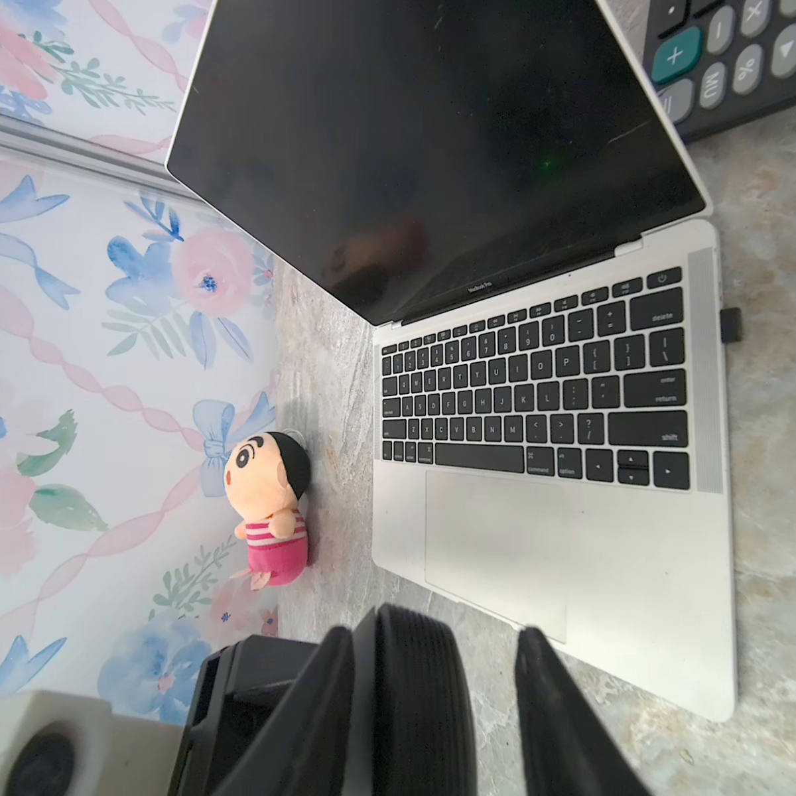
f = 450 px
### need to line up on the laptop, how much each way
Right 0.2 cm, up 9.2 cm

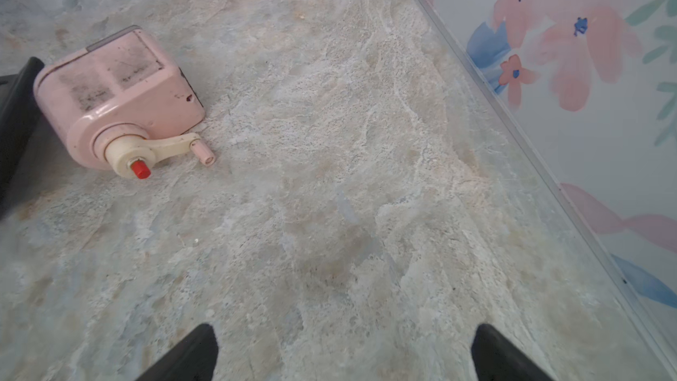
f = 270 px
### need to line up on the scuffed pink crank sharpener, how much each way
Left 15.5 cm, up 5.4 cm

